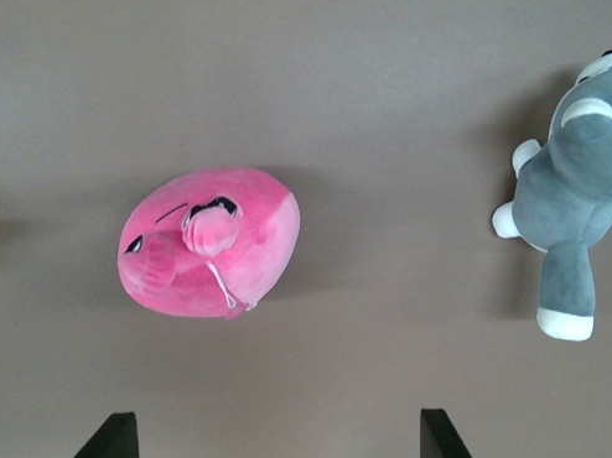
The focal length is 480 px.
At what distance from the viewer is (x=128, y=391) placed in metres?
0.614

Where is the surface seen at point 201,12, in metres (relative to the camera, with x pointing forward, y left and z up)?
(0.512, 0.110, 0.228)

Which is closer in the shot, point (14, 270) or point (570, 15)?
point (570, 15)

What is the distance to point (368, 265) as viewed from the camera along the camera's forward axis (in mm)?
570

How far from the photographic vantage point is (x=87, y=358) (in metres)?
0.604

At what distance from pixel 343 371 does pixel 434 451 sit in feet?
1.591

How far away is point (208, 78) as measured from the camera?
52.6cm

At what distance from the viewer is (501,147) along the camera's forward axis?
1.758 feet

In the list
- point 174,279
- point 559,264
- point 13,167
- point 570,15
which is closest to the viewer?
point 174,279

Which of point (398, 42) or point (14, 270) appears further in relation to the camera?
point (14, 270)

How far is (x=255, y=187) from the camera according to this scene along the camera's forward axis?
456 millimetres

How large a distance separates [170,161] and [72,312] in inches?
9.03

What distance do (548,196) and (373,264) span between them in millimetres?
202

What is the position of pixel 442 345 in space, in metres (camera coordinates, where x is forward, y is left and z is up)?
(0.591, -0.171, -0.146)

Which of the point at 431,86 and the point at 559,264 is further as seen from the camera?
the point at 431,86

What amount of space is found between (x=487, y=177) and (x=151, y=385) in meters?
0.486

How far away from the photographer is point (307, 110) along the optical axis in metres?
0.532

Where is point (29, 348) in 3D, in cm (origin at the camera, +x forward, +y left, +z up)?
(60.2, 35.1, -15.2)

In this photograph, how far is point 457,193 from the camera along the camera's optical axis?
0.548 m

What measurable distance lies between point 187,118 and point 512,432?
1.864ft

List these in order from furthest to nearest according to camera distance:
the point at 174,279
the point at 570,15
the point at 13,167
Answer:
the point at 13,167, the point at 570,15, the point at 174,279

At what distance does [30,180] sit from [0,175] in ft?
0.113

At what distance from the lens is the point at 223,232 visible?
0.374 meters
